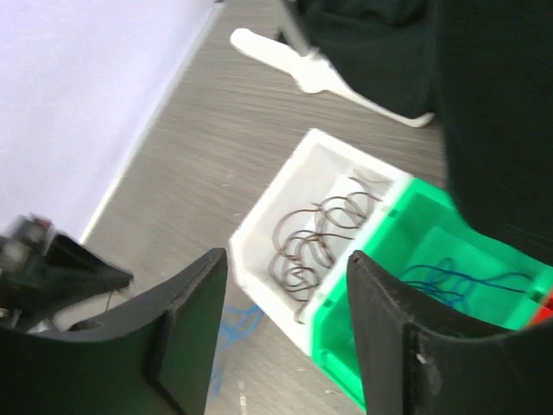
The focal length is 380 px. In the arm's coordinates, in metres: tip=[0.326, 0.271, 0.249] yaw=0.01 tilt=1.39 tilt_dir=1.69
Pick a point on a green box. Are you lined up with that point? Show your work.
Green box: pixel (424, 233)
Spot straight below the gripper: (413, 339)
Error right in the picture ≈ 0.027 m
Error up in the picture ≈ 0.091 m
Picture right, in the arm's axes = (cos(yaw), sin(yaw)) = (cos(0.01), sin(0.01)) = (1.000, 0.010)
Picture up, in the arm's axes = (-sin(yaw), cos(yaw)) = (-0.010, 1.000)
Move = error right · picture right + error up · picture up = 0.027 · (1.000, 0.010) + 0.091 · (-0.010, 1.000) = (0.026, 0.091) m
Target = tip + move = (0.326, 0.271) + (0.026, 0.091) = (0.352, 0.362) m
Length of the move = √(0.026² + 0.091²) = 0.095 m
Lined up (within 0.02 m)? 0.095 ≥ 0.02, so no
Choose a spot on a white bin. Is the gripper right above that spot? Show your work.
White bin: pixel (313, 179)
Spot straight below the gripper: (413, 339)
Error right in the picture ≈ -0.070 m
Error up in the picture ≈ 0.163 m
Picture right, in the arm's axes = (cos(yaw), sin(yaw)) = (cos(0.01), sin(0.01)) = (1.000, 0.010)
Picture up, in the arm's axes = (-sin(yaw), cos(yaw)) = (-0.010, 1.000)
Move = error right · picture right + error up · picture up = -0.070 · (1.000, 0.010) + 0.163 · (-0.010, 1.000) = (-0.072, 0.162) m
Target = tip + move = (0.326, 0.271) + (-0.072, 0.162) = (0.254, 0.433) m
Length of the move = √((-0.072)² + 0.162²) = 0.177 m
Lined up (within 0.02 m)? 0.177 ≥ 0.02, so no
